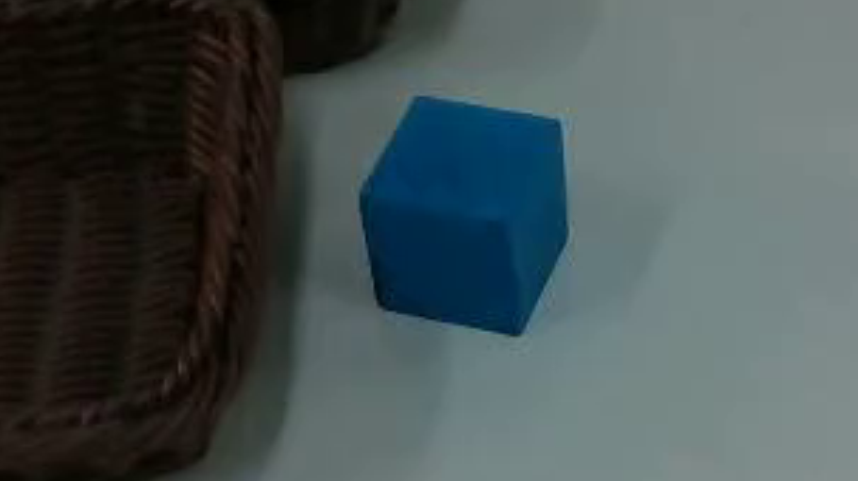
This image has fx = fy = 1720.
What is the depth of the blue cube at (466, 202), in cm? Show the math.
Real span ≈ 6.7 cm
Opposite edges: (443, 321), (486, 107)
Span in pixels = √((486 - 443)² + (321 - 107)²) = 218 px
Depth = focal length · real span / span in pixels = 1720 · 6.7 / 218 = 52.9 cm
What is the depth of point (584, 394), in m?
0.522
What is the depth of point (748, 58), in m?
0.622
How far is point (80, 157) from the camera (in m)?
0.581
